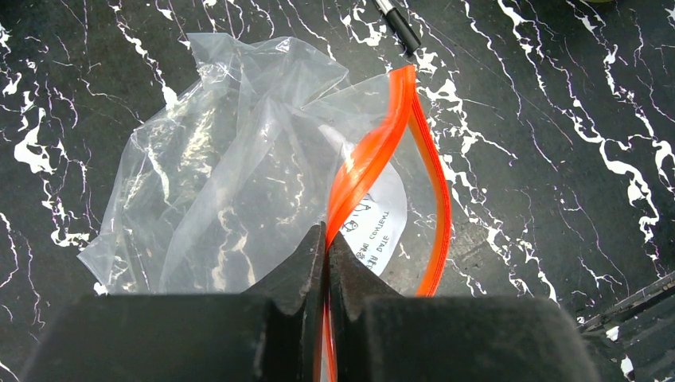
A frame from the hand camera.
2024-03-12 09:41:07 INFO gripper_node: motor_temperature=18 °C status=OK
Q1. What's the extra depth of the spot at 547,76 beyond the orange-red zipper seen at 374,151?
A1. Estimated 18.0 cm.

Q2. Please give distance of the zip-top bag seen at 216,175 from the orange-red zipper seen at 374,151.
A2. They're about 19.9 cm apart.

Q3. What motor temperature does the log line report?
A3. The log line reports a motor temperature of 18 °C.

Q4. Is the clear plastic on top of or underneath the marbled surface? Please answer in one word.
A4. Top

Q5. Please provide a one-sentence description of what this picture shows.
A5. A clear plastic bag with an orange zip closure lies on a black surface with white marbling, with a dark gripper at the bottom of the view.

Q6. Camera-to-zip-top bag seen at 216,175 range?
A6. Depth: 29.8 cm.

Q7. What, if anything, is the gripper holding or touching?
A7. The bag's orange edge

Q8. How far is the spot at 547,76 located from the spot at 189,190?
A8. I get 34.1 cm.

